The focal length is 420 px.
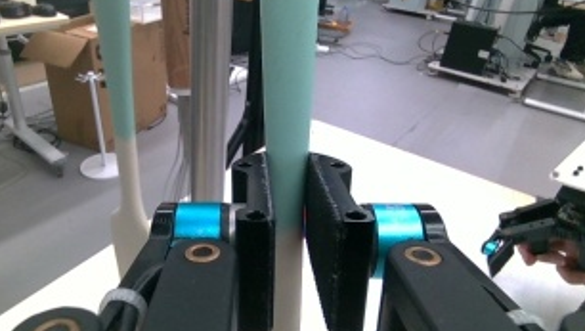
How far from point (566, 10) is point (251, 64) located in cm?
283.1

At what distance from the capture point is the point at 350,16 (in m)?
4.68

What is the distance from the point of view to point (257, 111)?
159.5cm

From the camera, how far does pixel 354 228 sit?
7.5 centimetres

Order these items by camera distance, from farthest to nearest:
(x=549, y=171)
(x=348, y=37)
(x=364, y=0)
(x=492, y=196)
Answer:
(x=364, y=0) → (x=348, y=37) → (x=549, y=171) → (x=492, y=196)

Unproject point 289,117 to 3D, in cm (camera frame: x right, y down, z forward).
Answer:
(-0.1, -1.1, 9.5)

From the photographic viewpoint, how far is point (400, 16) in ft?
16.35

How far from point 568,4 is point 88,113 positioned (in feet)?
8.91

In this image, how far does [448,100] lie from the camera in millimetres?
2850

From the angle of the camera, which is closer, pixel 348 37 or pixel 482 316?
pixel 482 316

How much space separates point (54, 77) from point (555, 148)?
257.3 centimetres

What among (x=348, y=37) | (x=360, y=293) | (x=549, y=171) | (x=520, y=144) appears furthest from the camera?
(x=348, y=37)

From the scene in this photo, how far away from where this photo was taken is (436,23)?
180.73 inches

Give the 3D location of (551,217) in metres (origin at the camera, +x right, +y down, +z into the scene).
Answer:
(0.263, 0.053, 0.452)

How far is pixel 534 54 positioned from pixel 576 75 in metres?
0.34

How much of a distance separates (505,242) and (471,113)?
242.7cm

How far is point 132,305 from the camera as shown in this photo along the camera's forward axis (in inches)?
2.41

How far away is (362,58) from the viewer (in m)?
3.42

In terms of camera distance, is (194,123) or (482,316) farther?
(194,123)

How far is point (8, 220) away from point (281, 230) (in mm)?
1663

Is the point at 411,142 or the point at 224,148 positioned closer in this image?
the point at 224,148

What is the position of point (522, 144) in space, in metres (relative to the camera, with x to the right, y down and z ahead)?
(1.244, -0.114, 2.395)

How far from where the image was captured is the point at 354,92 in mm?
2785
